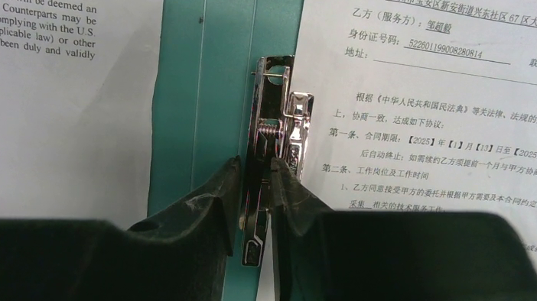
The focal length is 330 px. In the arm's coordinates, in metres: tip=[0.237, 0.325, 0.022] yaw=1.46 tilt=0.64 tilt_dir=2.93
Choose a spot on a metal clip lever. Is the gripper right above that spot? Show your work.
Metal clip lever: pixel (280, 120)
Spot straight below the gripper: (253, 166)
Gap right in the picture ~ 0.012 m
Gap up in the picture ~ 0.021 m
Picture right, in the arm's axes = (cos(yaw), sin(yaw)) = (cos(1.46), sin(1.46)) = (0.111, 0.994)
Picture up, in the arm's axes = (-sin(yaw), cos(yaw)) = (-0.994, 0.111)
Move = gap right * picture right + gap up * picture up = 0.012 * (0.111, 0.994) + 0.021 * (-0.994, 0.111) = (-0.020, 0.014) m
New position = tip + move = (0.237, 0.325) + (-0.020, 0.014) = (0.217, 0.339) m
Distance to move = sqrt((-0.020)**2 + 0.014**2) = 0.024 m
Lined up (within 0.02 m)? 0.024 >= 0.02, so no
